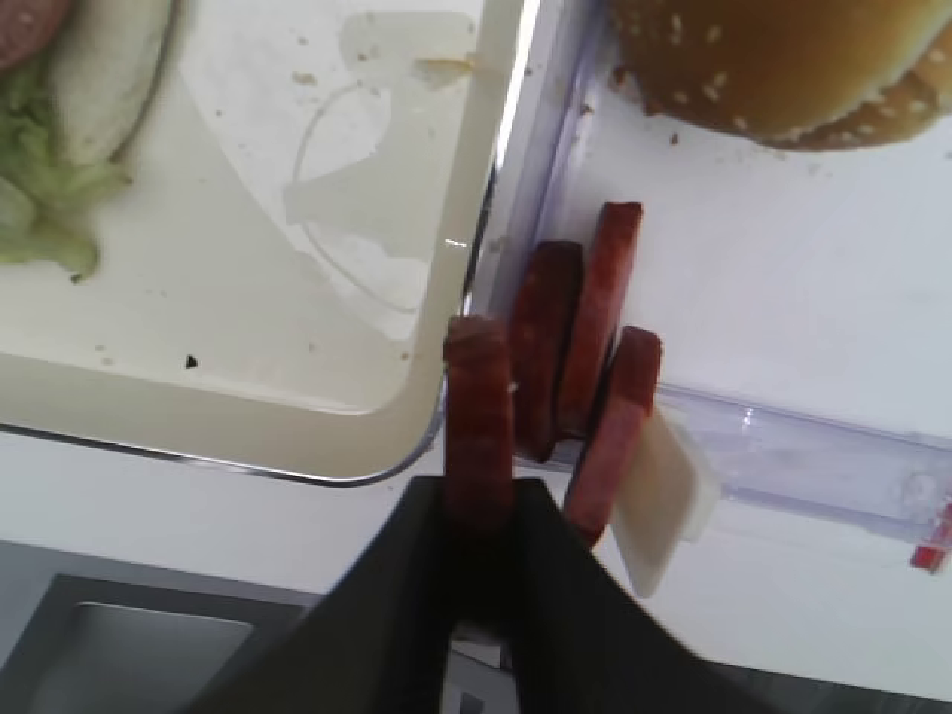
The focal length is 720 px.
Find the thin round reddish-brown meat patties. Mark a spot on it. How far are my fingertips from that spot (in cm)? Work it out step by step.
Where the fingertips would meet: pixel (479, 535), depth ≈ 11.9 cm
Thin round reddish-brown meat patties: pixel (479, 424), depth ≈ 10.2 cm
Ahead = object depth - fingertip depth = 10.2 - 11.9 = -1.7 cm
Right of the fingertips ≈ 0.0 cm
Down from the fingertips ≈ -2.0 cm
Total distance = sqrt(ahead^2 + right^2 + down^2) = sqrt((-1.7)^2 + 0.0^2 + (-2.0)^2) = 2.6 cm
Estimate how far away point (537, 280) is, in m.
0.175
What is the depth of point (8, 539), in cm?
24.1
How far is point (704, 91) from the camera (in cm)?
12.9
